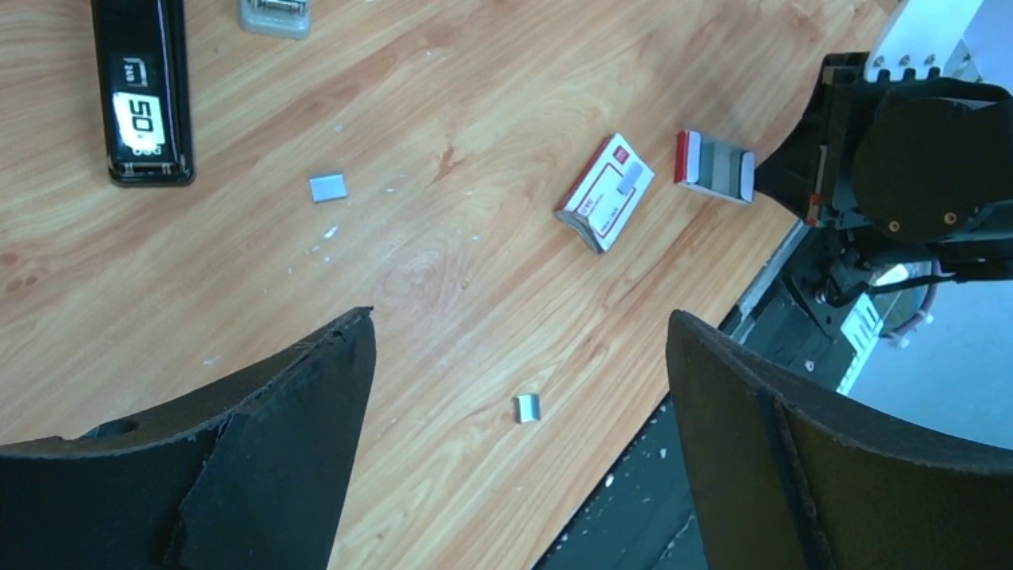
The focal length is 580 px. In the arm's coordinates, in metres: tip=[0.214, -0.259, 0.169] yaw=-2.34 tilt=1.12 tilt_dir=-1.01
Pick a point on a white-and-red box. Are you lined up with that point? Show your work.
White-and-red box: pixel (598, 205)
Going straight down, the gripper lands at: (376, 335)
Error right in the image: about 0.128 m
Error up in the image: about 0.081 m
Image right, in the arm's axes = (cos(yaw), sin(yaw)) = (cos(-2.34), sin(-2.34)) = (-0.696, -0.718)
Image up, in the arm's axes = (-sin(yaw), cos(yaw)) = (0.718, -0.696)
Move = error right * image right + error up * image up = 0.128 * (-0.696, -0.718) + 0.081 * (0.718, -0.696) = (-0.031, -0.148) m
New position = tip + move = (0.214, -0.259) + (-0.031, -0.148) = (0.183, -0.407) m
Distance to move = sqrt((-0.031)^2 + (-0.148)^2) = 0.151 m
Lined up (within 0.02 m)? 0.151 >= 0.02, so no
